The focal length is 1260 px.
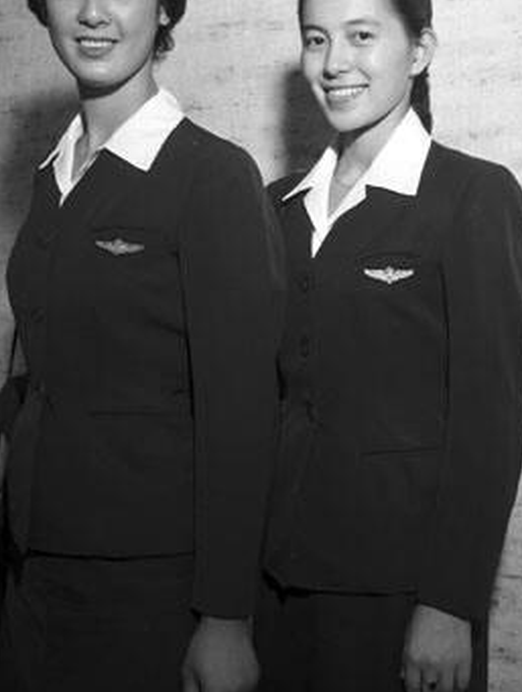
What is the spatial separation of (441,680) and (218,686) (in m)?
0.31

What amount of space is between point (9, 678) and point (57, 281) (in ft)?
2.05

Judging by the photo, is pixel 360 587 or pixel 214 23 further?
pixel 214 23

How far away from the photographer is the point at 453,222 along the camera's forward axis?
178 centimetres

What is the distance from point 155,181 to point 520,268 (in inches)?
21.3

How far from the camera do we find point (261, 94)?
8.60 feet

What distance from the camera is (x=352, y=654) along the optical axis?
1819 millimetres

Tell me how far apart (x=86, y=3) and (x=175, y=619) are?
3.01ft

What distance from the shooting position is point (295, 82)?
2.57 m

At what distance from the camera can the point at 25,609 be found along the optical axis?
1.93 meters

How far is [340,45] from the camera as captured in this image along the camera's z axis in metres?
1.87

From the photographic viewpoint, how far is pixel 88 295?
1820mm

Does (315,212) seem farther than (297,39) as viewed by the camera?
No

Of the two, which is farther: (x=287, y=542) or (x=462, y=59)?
(x=462, y=59)

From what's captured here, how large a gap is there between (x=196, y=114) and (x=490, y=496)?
1.32m

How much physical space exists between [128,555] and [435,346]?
527 millimetres

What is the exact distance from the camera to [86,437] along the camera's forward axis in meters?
1.83

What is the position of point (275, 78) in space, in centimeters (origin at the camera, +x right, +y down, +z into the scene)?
(3, -56, 259)

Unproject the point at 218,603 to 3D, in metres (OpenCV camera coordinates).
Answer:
(-0.06, 0.35, 1.73)

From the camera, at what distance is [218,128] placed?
2710mm

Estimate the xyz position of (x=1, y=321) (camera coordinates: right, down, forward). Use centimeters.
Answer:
(-66, -6, 323)
